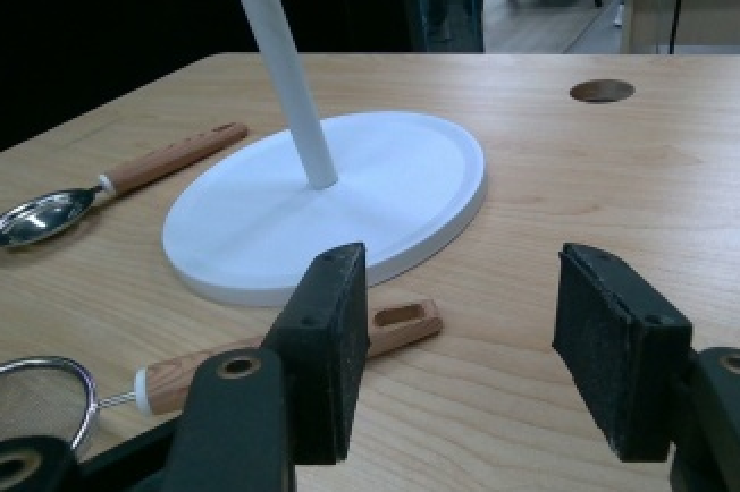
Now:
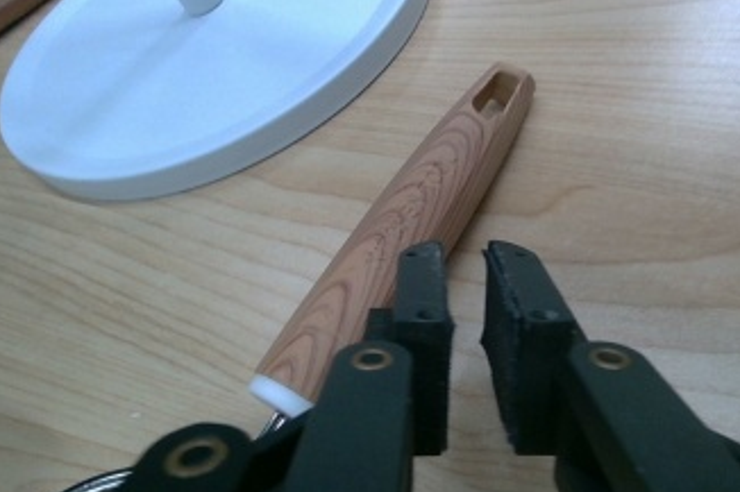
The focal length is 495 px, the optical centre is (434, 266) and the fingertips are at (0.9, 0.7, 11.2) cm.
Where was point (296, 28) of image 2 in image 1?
[388, 207]
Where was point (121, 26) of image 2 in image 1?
[259, 187]
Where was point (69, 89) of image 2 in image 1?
[216, 224]
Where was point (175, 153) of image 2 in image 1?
[295, 278]
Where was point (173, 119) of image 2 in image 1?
[294, 255]
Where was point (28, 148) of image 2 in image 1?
[182, 259]
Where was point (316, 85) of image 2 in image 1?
[403, 247]
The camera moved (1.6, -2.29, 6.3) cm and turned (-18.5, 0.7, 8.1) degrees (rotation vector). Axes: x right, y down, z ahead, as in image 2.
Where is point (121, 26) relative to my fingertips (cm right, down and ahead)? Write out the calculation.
Same point in image 1: (259, 187)
Lens distortion: small
With the camera's turn undone = (259, 187) rotated by (18.5, -0.7, -8.1) degrees = (211, 38)
Disparity in x = 211 − 121 = 90 px
Pixels from centre = 211 − 434 = -223 px
Depth = (focal length × move right − pixels from centre × move ahead) / disparity = (495 × 1.6 − (-223) × 6.3) / 90 = (792 − (-1404.9)) / 90 = 2196.9 / 90 = 24.4 cm
Right of the camera ≈ -15.6 cm
Down from the camera ≈ -12.0 cm
Offset = (right, down, depth) − fingertips = (-15.6, -12.0, 24.4) − (0.9, 0.7, 11.2) = (-16.5, -12.7, 13.2) cm
Between the fingers? no
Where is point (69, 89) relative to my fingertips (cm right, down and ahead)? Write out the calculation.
Same point in image 1: (216, 224)
Lens distortion: small
With the camera's turn undone = (216, 224) rotated by (18.5, -0.7, -8.1) degrees = (176, 88)
Disparity in x = 176 − 69 = 107 px
Pixels from centre = 176 − 434 = -258 px
Depth = (focal length × move right − pixels from centre × move ahead) / disparity = (495 × 1.6 − (-258) × 6.3) / 107 = (792 − (-1625.4)) / 107 = 2417.4 / 107 = 22.6 cm
Right of the camera ≈ -16.9 cm
Down from the camera ≈ -8.2 cm
Offset = (right, down, depth) − fingertips = (-16.9, -8.2, 22.6) − (0.9, 0.7, 11.2) = (-17.8, -8.9, 11.4) cm
Between the fingers? no
